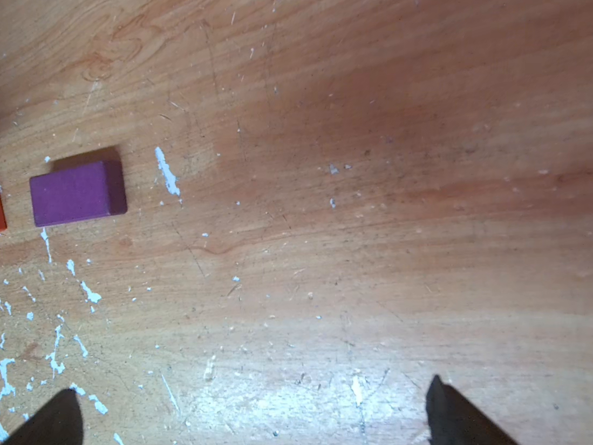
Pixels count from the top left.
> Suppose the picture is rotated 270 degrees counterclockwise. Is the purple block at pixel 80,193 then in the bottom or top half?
Top.
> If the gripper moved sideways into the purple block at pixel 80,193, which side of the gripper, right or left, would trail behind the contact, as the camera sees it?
Right.
